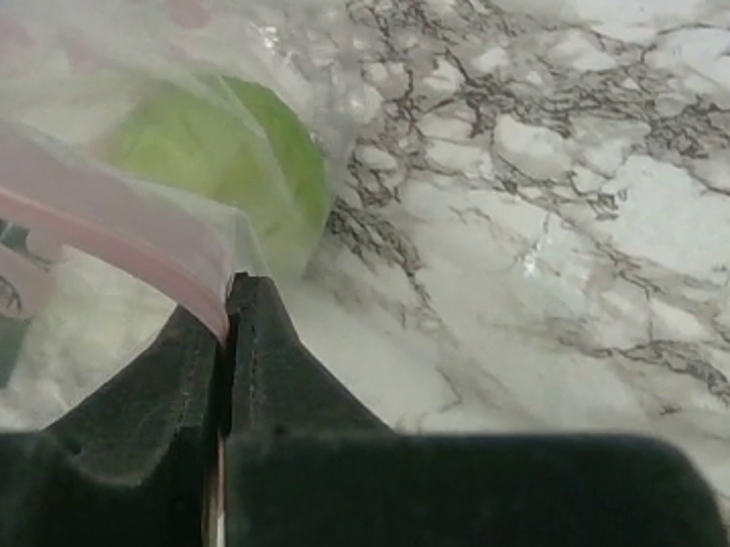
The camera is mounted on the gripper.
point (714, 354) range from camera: 12.9 inches
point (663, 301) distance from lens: 13.3 inches
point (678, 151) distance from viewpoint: 13.5 inches
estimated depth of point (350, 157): 16.0 inches
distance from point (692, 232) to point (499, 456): 12.9 inches
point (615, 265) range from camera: 13.6 inches
